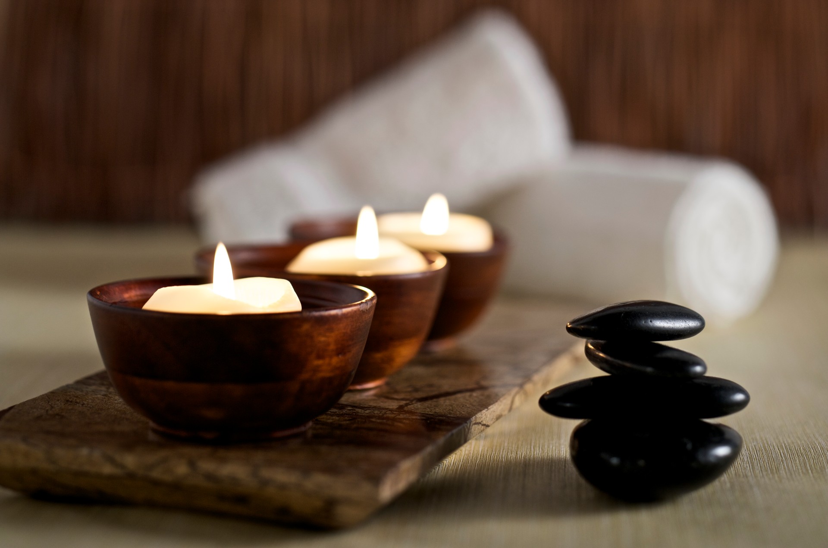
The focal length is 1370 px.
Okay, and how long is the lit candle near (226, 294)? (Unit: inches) 1.9
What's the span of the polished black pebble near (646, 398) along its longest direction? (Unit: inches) 2.7
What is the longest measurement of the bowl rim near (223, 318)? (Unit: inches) 3.7
